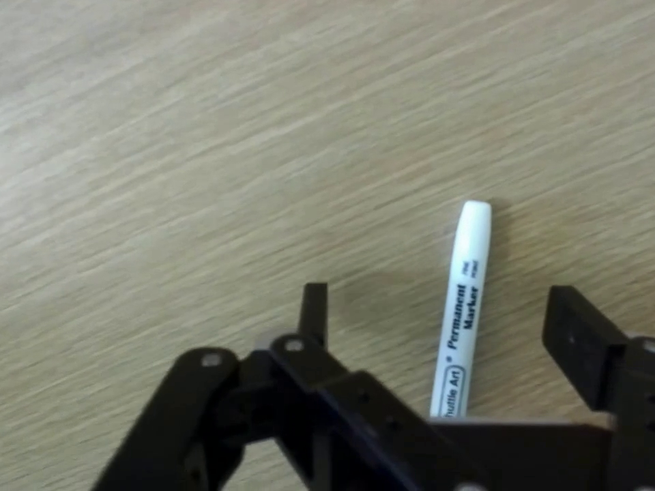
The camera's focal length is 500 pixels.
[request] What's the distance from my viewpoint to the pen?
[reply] 165 mm
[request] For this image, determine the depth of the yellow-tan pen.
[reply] This image doesn't seem to have a yellow-tan pen in it.
